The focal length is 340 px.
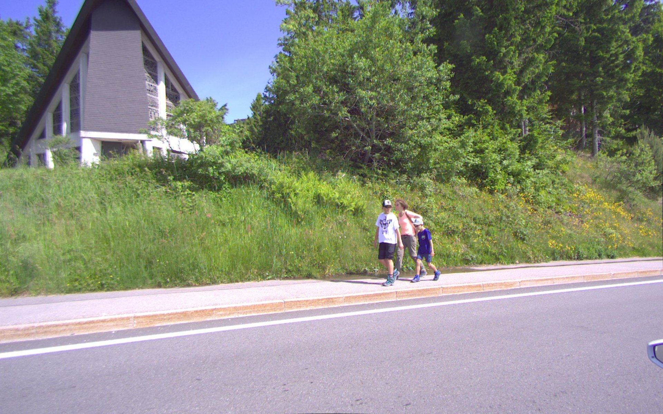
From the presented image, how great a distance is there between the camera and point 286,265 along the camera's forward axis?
771cm

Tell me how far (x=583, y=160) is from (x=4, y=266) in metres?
25.7

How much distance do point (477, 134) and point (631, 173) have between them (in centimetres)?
1192

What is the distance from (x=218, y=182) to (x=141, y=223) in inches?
90.0

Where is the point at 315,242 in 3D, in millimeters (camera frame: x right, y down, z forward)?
(-475, 785, 8521)

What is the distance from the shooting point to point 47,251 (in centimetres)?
647

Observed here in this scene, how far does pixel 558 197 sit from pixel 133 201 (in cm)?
1601

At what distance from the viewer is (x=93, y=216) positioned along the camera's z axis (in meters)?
7.40

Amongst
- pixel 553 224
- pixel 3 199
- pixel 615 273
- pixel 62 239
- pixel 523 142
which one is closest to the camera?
pixel 62 239

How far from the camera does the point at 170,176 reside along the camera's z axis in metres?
8.97

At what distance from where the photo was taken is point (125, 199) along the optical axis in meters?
8.15

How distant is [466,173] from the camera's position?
13859 mm

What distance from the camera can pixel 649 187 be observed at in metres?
18.9

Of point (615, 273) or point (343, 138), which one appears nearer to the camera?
point (615, 273)

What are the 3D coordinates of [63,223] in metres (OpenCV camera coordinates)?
(-5.78, 0.29, 7.27)

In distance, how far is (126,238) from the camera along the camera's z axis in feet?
23.3

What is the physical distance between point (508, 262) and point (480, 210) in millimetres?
2683

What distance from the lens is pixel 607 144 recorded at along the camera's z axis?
82.0ft

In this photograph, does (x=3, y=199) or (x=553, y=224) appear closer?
(x=3, y=199)

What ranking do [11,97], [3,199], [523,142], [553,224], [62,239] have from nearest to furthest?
1. [62,239]
2. [3,199]
3. [553,224]
4. [523,142]
5. [11,97]

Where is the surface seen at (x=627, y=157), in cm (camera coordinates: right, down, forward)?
(1497, -256, 1733)

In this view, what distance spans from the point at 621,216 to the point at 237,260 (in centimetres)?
1554
